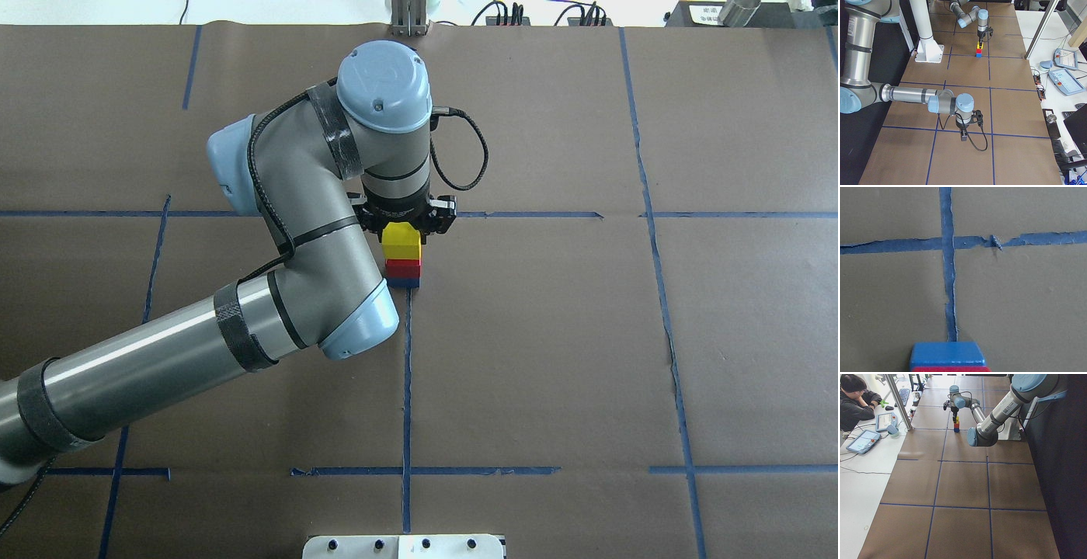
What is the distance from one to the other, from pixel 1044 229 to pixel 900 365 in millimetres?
159

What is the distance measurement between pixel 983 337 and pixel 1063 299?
7.1cm

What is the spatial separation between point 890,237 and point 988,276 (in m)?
0.084

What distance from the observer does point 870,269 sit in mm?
257

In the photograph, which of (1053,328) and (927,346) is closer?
(927,346)

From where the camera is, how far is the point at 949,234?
0.862 feet

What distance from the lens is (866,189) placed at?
0.831 feet

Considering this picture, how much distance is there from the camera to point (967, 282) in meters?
0.267

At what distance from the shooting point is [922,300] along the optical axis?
263 mm

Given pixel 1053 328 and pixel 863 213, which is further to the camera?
pixel 1053 328

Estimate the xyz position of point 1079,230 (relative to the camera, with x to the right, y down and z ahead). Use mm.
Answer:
(93, -40, 275)

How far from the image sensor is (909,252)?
0.260 m

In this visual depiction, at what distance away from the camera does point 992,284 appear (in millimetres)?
269

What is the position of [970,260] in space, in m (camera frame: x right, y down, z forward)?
(0.006, -0.015, 0.266)

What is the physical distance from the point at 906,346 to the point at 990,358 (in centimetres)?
6.8

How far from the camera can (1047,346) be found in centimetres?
27.7

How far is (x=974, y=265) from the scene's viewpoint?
26.6cm

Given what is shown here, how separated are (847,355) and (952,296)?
0.312 ft

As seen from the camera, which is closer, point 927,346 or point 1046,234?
point 927,346

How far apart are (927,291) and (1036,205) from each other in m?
0.111

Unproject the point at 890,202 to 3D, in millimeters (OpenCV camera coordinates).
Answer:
(-58, -61, 256)
